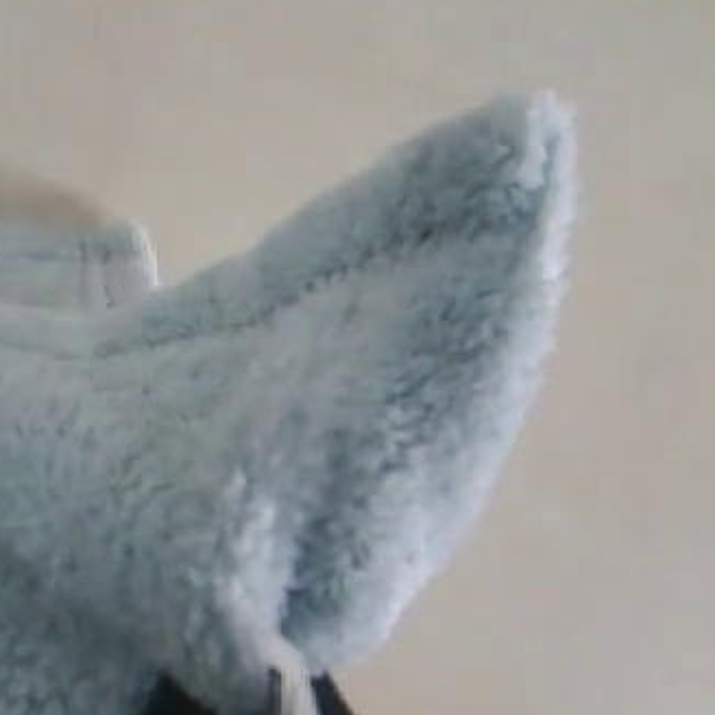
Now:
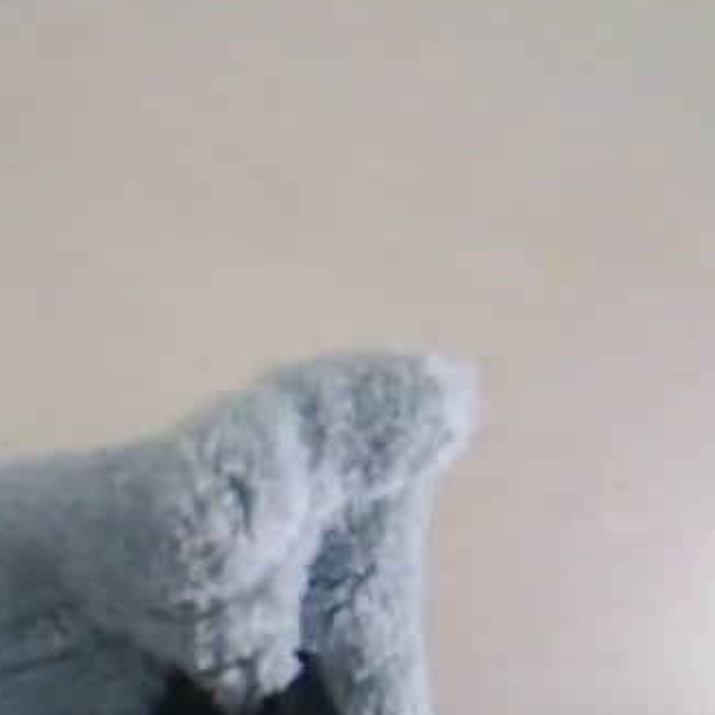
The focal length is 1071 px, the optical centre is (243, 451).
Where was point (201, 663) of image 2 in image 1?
moved
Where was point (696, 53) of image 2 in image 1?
out of view
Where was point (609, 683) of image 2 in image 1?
out of view
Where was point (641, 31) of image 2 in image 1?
out of view
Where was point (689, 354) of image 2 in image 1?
out of view
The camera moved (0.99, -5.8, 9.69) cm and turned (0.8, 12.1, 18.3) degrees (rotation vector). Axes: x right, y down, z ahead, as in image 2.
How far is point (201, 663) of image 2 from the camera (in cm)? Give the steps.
In image 1: it moved, so can't triangulate
Estimated depth: about 11.0 cm
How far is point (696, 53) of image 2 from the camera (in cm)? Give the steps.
In image 1: out of view, so can't triangulate
Estimated depth: about 34.8 cm
